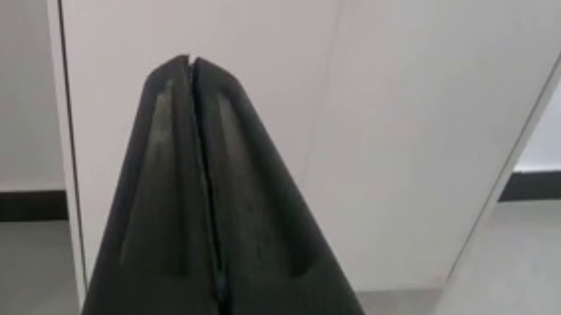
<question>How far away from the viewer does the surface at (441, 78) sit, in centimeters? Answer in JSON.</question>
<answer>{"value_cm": 69.0}</answer>
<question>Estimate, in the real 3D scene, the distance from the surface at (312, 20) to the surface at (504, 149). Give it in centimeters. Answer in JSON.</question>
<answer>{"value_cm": 29.2}</answer>
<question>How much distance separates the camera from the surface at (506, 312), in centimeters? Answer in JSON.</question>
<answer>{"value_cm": 114.5}</answer>
